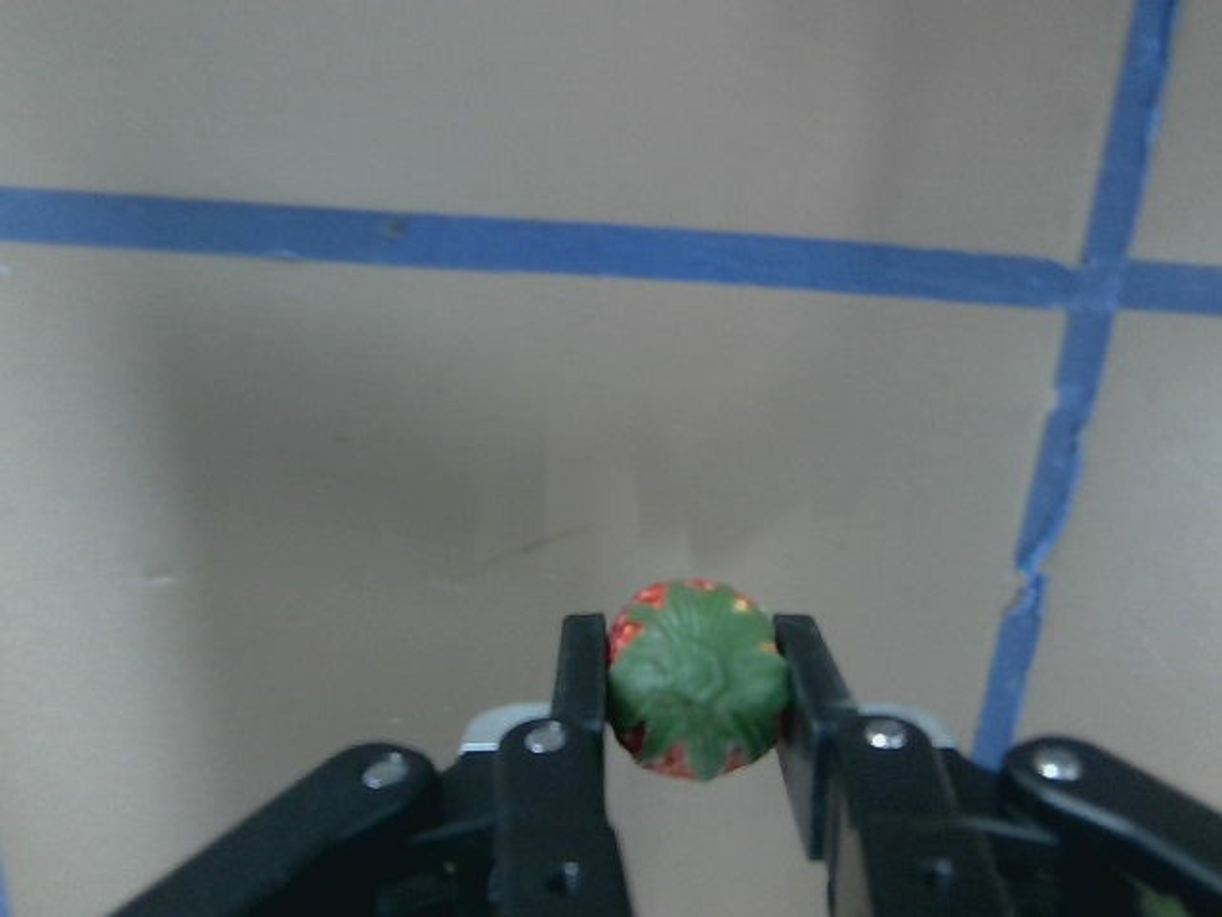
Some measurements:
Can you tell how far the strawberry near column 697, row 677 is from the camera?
Approx. 13.7 centimeters
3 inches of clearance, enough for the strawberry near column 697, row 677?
Yes
